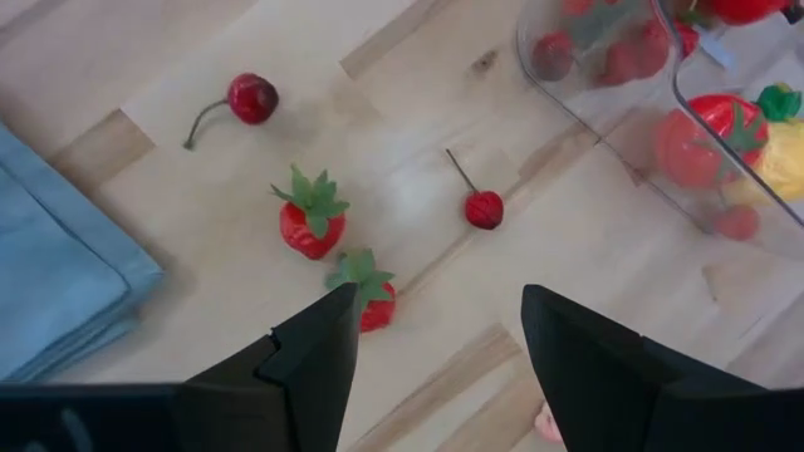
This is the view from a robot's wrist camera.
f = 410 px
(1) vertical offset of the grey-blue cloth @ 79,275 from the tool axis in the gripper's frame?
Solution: Down: 2.7 cm
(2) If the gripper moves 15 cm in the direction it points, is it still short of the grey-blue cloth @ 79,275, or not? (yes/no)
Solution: No
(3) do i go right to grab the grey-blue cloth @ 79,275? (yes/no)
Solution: No
